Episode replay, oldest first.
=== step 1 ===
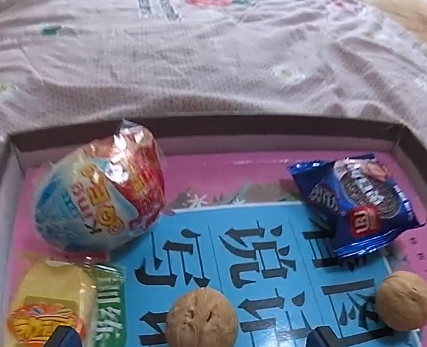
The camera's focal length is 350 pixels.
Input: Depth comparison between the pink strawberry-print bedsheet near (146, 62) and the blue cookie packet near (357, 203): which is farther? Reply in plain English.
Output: I'd go with the pink strawberry-print bedsheet.
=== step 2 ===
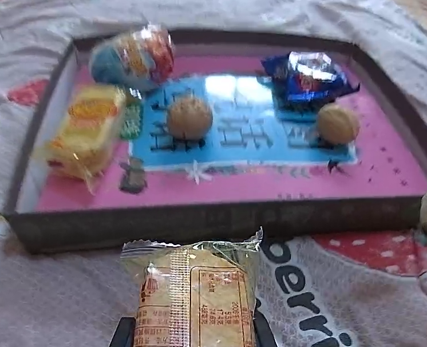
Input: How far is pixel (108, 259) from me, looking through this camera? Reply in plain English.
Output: It's about 188 millimetres away.
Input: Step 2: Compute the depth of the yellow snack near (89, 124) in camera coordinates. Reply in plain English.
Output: Around 228 millimetres.
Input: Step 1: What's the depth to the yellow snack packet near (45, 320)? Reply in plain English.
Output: It's 128 millimetres away.
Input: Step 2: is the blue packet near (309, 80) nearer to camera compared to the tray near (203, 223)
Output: No.
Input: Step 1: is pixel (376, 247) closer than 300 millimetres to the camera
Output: Yes.
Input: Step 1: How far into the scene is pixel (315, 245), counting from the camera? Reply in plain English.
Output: Pixel (315, 245) sits about 203 millimetres away.
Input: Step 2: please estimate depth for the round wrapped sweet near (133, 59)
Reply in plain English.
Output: The round wrapped sweet near (133, 59) sits about 269 millimetres away.
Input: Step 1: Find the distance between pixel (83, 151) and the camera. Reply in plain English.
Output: It's about 172 millimetres away.
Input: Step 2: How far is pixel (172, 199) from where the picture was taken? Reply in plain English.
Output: I'd say 218 millimetres.
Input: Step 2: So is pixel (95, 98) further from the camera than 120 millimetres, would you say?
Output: Yes.
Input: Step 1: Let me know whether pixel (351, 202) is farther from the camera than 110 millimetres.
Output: Yes.
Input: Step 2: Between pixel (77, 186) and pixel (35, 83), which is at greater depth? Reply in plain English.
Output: Pixel (35, 83) is further away.
